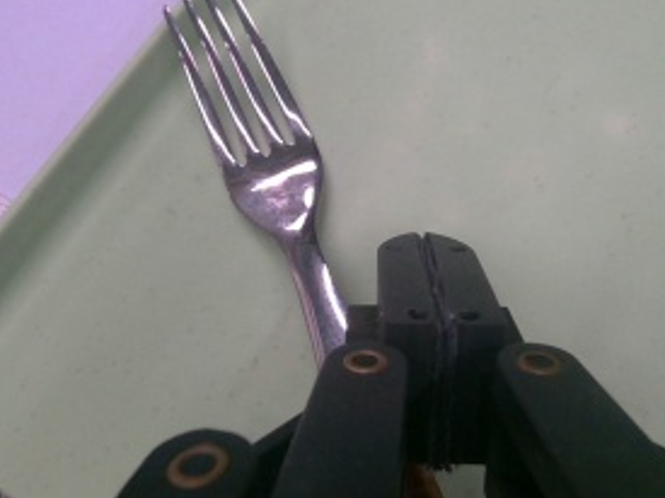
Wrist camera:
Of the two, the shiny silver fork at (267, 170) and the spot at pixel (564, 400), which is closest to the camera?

spot at pixel (564, 400)

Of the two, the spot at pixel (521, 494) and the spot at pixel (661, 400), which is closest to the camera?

spot at pixel (521, 494)

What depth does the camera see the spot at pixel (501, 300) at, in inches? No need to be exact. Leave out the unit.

4

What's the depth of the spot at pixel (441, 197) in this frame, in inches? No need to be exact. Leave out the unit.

5

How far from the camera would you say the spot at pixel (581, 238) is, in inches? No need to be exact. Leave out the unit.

4

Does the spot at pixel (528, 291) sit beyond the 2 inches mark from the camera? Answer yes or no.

yes

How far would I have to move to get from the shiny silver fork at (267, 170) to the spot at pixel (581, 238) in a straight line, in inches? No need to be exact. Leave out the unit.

3

